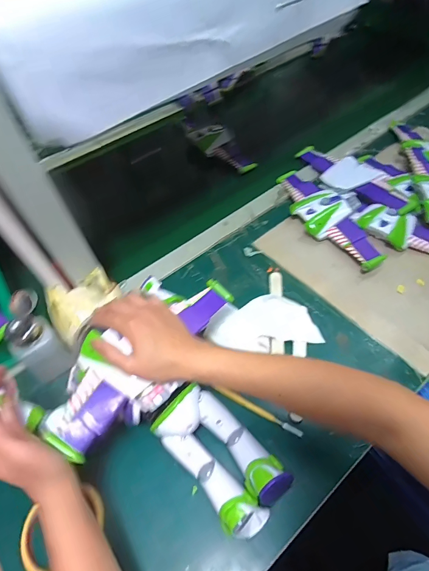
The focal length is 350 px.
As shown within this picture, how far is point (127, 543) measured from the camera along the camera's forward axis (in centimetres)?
37.6

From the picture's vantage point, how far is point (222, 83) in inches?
37.05

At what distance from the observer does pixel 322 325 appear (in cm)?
51.7

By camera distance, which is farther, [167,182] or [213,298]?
[167,182]

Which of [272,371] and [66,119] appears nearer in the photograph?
[272,371]

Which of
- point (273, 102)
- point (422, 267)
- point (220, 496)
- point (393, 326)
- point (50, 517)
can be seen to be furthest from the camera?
point (273, 102)

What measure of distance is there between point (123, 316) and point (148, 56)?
28.9 centimetres

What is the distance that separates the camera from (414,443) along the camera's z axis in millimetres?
286

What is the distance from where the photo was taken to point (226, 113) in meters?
1.014

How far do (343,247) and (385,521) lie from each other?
42.1 cm

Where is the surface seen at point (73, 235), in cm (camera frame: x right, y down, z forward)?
(-17.5, -6.2, 44.5)

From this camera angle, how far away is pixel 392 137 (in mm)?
795

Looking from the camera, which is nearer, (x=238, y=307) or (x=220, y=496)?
(x=220, y=496)

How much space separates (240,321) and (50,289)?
27.0 cm

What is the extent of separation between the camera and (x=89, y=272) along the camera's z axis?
1.615 ft

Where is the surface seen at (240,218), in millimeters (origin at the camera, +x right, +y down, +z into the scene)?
(52, -129, 668)

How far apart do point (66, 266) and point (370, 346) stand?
44.4 centimetres

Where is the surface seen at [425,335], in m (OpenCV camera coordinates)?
(0.315, 0.076, 0.497)

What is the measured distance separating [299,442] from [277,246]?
0.324 meters

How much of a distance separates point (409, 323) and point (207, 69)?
44.9 cm

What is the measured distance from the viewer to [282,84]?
4.101ft

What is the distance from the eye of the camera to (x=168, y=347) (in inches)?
13.93

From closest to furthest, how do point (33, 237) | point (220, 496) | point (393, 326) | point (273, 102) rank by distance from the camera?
point (220, 496) < point (33, 237) < point (393, 326) < point (273, 102)
